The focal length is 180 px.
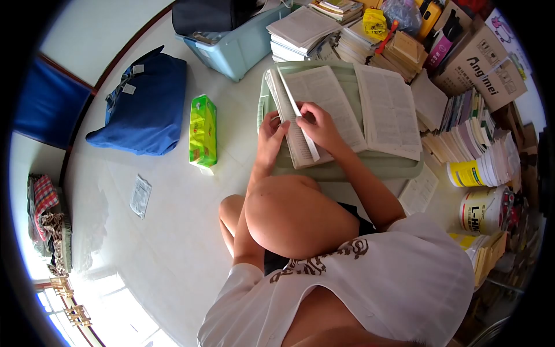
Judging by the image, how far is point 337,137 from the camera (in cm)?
37.4

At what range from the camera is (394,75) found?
0.490 meters

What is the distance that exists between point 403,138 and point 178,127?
3.322ft

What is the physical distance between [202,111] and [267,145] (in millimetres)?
528

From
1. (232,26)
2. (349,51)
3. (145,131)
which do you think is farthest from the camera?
(349,51)

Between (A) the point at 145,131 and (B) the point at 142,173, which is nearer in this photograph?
(A) the point at 145,131

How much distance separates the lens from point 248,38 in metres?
0.667

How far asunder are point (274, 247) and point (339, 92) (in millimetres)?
450

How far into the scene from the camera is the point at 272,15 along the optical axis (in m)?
0.632

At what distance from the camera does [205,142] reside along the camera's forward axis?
0.742 meters

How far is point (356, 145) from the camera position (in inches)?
17.31

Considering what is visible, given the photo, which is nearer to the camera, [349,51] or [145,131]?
[145,131]

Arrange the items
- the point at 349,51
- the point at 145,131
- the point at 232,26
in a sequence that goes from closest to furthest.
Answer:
the point at 232,26 → the point at 145,131 → the point at 349,51

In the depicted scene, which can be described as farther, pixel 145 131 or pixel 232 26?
pixel 145 131

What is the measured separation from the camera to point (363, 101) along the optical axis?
0.474 m

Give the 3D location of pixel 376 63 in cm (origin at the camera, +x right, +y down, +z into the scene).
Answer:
(51.2, -58.5, 71.3)

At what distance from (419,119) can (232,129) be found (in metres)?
1.006

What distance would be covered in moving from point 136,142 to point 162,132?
0.152 m

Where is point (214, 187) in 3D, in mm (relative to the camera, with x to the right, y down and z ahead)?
(-330, 71, 832)

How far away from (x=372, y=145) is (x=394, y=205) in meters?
0.181

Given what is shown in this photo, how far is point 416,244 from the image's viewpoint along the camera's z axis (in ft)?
0.654

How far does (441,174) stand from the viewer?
762 millimetres

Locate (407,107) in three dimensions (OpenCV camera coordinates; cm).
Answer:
(44.7, -23.2, 47.9)
